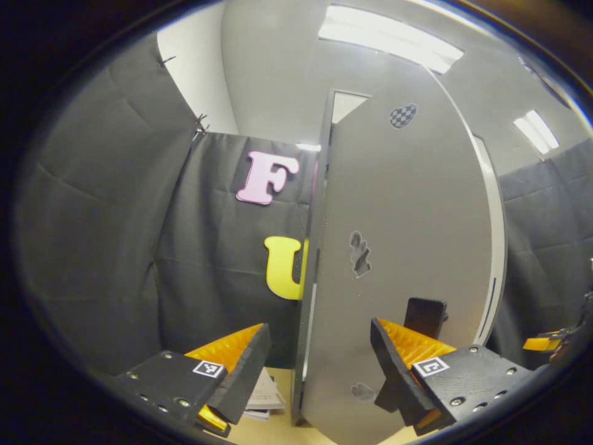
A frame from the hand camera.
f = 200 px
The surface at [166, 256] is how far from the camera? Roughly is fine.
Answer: It's 84 centimeters away.
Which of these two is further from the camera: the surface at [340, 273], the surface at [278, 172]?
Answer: That would be the surface at [278, 172].
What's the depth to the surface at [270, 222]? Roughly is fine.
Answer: It's about 106 centimeters away.
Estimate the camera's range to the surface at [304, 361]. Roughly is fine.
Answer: About 29 centimeters.
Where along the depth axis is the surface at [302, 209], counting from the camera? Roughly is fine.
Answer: That's 112 centimeters.
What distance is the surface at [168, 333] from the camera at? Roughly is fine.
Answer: Approximately 70 centimeters.
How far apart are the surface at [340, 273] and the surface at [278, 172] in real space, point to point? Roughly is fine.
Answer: About 99 centimeters, straight-line.
